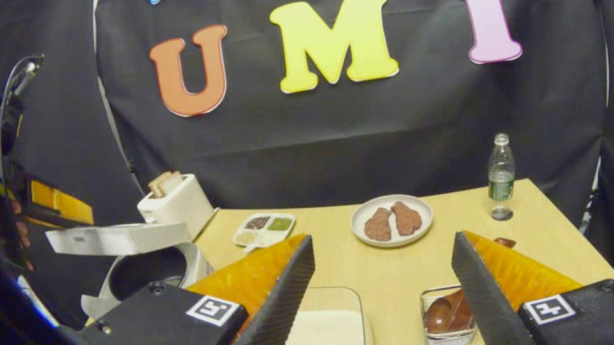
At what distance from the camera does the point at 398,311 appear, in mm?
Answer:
It's roughly 439 millimeters from the lens.
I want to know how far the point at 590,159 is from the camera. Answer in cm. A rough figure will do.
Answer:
Approximately 66 centimeters.
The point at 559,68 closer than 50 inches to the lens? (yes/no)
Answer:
Yes.
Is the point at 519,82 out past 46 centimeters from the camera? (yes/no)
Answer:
Yes.
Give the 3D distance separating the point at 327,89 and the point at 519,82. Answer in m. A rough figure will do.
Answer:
Straight line: 0.61 meters.
